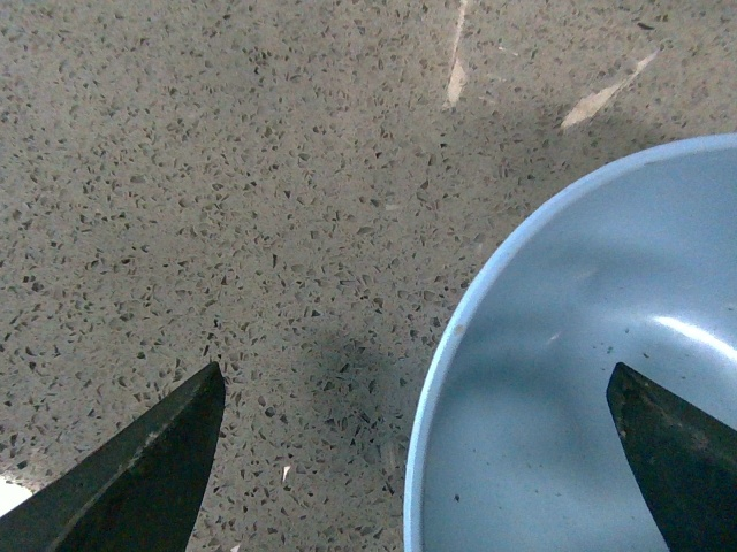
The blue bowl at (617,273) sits 2.6 inches from the gripper's fingertips.
